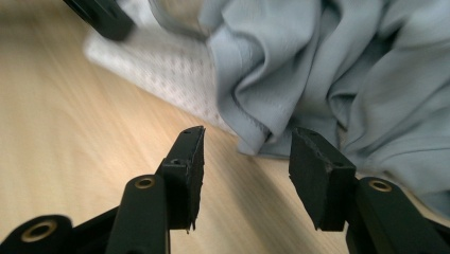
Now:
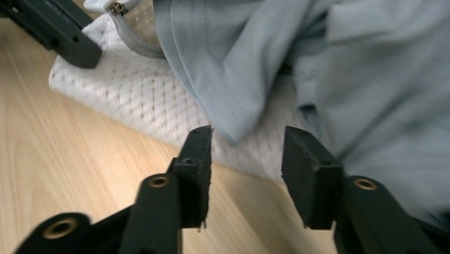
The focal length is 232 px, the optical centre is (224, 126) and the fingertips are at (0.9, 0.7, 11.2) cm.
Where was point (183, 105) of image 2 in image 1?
[209, 82]
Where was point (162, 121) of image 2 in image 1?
[190, 96]
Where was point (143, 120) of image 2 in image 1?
[172, 93]
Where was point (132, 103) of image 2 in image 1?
[161, 77]
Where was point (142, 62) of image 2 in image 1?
[169, 38]
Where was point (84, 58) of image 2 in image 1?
[117, 32]
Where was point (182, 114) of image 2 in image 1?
[209, 91]
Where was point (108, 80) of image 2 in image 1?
[140, 55]
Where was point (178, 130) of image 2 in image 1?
[206, 106]
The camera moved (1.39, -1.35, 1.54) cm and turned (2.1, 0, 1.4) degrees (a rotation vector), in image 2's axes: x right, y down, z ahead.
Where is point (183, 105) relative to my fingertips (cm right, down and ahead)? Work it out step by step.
Same point in image 1: (209, 82)
Lens distortion: small
Without the rotation = (209, 82) rotated by (-2.1, 0, -1.4) degrees = (208, 91)
Shift in x = 208 − 183 = 25 px
Pixels from centre = 208 − 224 = -16 px
Depth = (focal length × move right − pixels from centre × move ahead) ÷ shift = (232 × 1.39 − (-16) × 1.54) ÷ 25 = (322.48 − (-24.64)) ÷ 25 = 347.12 ÷ 25 = 13.9 cm
Right of the camera = (x − centre x) × depth ÷ focal length = (183 − 224) × 13.9 ÷ 232 = -2.5 cm
Down from the camera = (y − centre y) × depth ÷ focal length = (105 − 126) × 13.9 ÷ 232 = -1.3 cm
From the fingertips = (right, down, depth) − fingertips = (-2.5, -1.3, 13.9) − (0.9, 0.7, 11.2) = (-3.4, -2.0, 2.7) cm
Between the fingers? no
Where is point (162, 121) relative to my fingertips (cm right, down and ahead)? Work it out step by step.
Same point in image 1: (190, 96)
Lens distortion: small
Without the rotation = (190, 96) rotated by (-2.1, 0, -1.4) degrees = (190, 105)
Shift in x = 190 − 162 = 28 px
Pixels from centre = 190 − 224 = -34 px
Depth = (focal length × move right − pixels from centre × move ahead) ÷ shift = (232 × 1.39 − (-34) × 1.54) ÷ 28 = (322.48 − (-52.36)) ÷ 28 = 374.84 ÷ 28 = 13.4 cm
Right of the camera = (x − centre x) × depth ÷ focal length = (162 − 224) × 13.4 ÷ 232 = -3.6 cm
Down from the camera = (y − centre y) × depth ÷ focal length = (121 − 126) × 13.4 ÷ 232 = -0.3 cm
From the fingertips = (right, down, depth) − fingertips = (-3.6, -0.3, 13.4) − (0.9, 0.7, 11.2) = (-4.5, -1.0, 2.2) cm
Between the fingers? no
